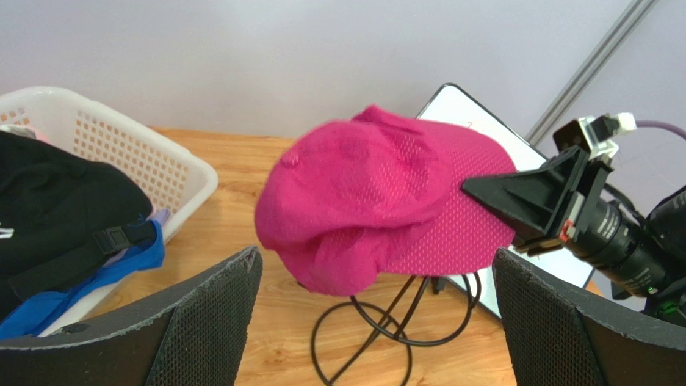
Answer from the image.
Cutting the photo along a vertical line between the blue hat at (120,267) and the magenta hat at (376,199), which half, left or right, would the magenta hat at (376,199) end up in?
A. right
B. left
A
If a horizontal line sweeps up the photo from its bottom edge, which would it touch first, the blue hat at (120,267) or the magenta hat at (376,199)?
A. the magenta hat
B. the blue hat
B
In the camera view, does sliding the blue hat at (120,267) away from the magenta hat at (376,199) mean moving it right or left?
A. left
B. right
A
